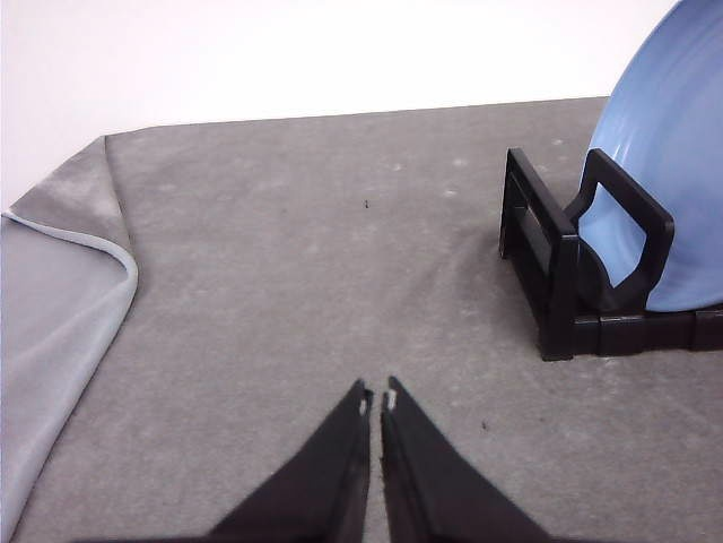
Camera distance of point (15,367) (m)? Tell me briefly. In this image, the depth of point (15,367) is roughly 0.311 meters.
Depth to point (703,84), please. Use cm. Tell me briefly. The z-distance from the camera to point (703,84) is 32.4 centimeters.
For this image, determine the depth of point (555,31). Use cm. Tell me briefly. Point (555,31) has a depth from the camera of 64.5 centimeters.
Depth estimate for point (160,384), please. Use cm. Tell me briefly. In this image, the depth of point (160,384) is roughly 29.4 centimeters.
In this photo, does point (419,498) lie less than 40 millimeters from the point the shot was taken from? No.
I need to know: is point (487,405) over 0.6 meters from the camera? No.
